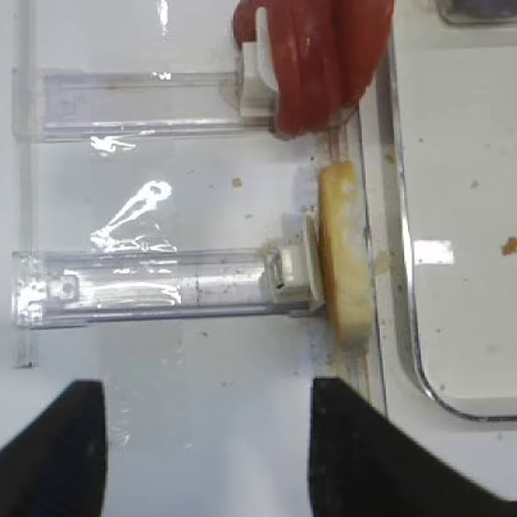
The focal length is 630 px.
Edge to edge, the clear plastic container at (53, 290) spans 3 centimeters.
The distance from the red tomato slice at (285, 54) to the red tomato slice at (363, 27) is 4 centimeters.
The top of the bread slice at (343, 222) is 9 centimeters above the table.
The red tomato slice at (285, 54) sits 29 centimeters from the camera.
